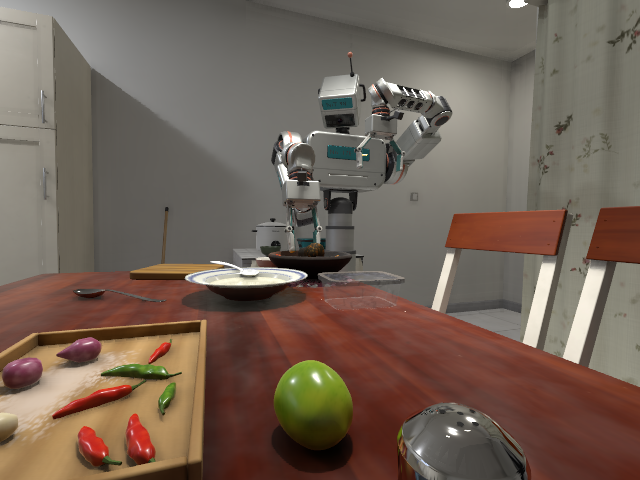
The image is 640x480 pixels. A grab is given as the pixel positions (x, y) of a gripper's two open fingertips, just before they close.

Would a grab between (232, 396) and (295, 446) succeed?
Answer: No

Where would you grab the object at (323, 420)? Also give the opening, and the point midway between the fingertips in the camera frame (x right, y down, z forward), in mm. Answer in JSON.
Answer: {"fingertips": [[270, 394], [364, 450]], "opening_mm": 84, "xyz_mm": [-6, 114, 206]}

